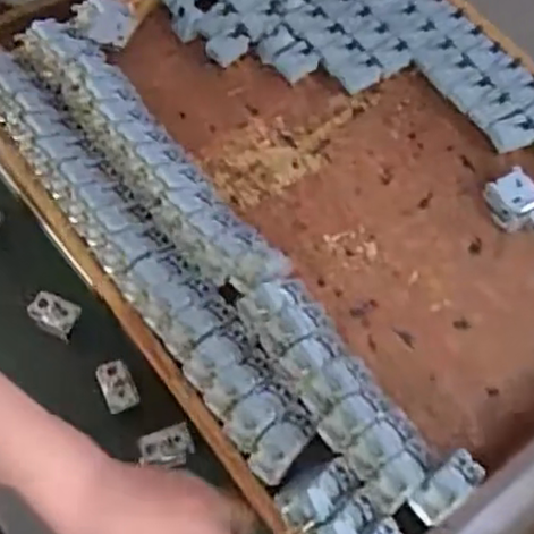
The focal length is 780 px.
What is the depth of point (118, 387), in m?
0.627
